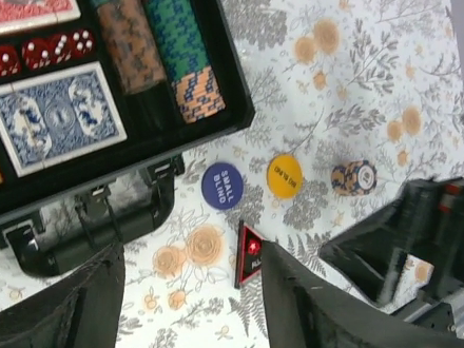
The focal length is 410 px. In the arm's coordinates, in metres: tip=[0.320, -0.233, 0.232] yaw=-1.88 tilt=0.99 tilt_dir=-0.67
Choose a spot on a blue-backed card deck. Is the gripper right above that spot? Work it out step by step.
Blue-backed card deck: at (56, 118)
Spot straight below the gripper: (67, 230)
Offset right in the image ≈ -0.015 m
Offset up in the image ≈ 0.086 m
Image right, in the arm's axes = (cos(yaw), sin(yaw)) = (cos(-1.88), sin(-1.88)) = (-0.304, -0.953)
Image up, in the arm's axes = (-sin(yaw), cos(yaw)) = (0.953, -0.304)
Move = offset right · image right + offset up · image up = -0.015 · (-0.304, -0.953) + 0.086 · (0.953, -0.304) = (0.087, -0.012) m
Target = tip + move = (0.320, -0.233) + (0.087, -0.012) = (0.407, -0.245) m
Distance to move = √(0.087² + (-0.012)²) = 0.088 m
Lined up (within 0.02 m)? 0.088 ≥ 0.02, so no
